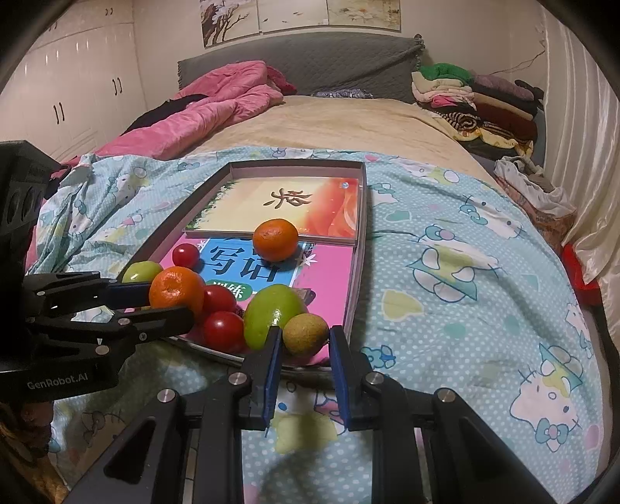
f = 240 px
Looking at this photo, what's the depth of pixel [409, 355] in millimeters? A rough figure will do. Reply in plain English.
Estimated at 150 mm.

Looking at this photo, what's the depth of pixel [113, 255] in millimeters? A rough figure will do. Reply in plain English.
Estimated at 257 mm.

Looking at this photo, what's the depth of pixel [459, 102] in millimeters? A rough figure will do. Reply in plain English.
Estimated at 927 mm.

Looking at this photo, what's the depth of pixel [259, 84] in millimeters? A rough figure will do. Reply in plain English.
Estimated at 1186 mm.

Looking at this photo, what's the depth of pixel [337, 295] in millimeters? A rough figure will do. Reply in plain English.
Estimated at 191 mm.

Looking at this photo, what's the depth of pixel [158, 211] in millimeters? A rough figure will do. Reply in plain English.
Estimated at 307 mm.

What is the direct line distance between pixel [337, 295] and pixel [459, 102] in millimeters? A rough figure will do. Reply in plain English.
About 1539 mm, straight-line.

